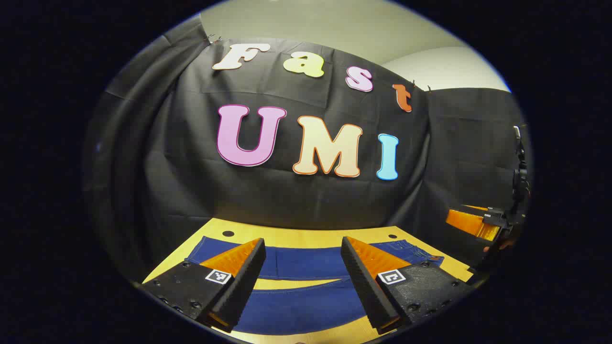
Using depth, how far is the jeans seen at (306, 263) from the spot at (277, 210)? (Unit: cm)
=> 30.9 centimeters.
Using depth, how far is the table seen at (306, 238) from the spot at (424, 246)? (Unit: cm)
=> 58.3 centimeters.
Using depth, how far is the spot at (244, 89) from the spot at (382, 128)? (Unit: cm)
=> 69.9 centimeters.
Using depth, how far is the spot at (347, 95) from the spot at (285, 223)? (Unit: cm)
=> 76.5 centimeters.
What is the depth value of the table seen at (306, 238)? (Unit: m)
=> 0.607 meters.
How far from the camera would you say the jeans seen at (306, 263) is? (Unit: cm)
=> 42.6 centimeters.
